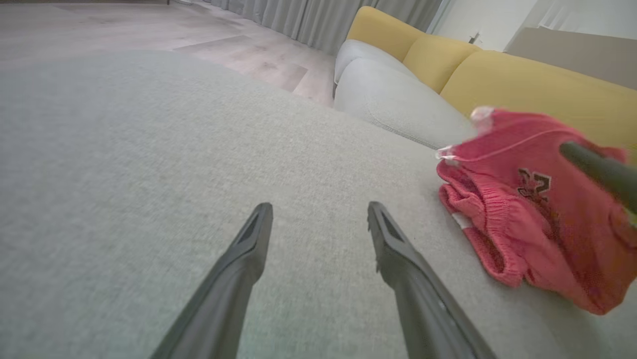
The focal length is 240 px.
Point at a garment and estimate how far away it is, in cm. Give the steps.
Pixel: (517, 220)
Edges: (514, 286), (566, 126)
Size in pixels = sqrt((566 - 514)^2 + (286 - 126)^2) = 168 px
True size: about 13.9 cm
Depth = focal length * true size / size in pixels = 240 * 13.9 / 168 = 19.9 cm
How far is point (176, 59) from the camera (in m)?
0.345
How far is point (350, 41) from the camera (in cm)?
230.2
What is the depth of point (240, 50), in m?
1.883
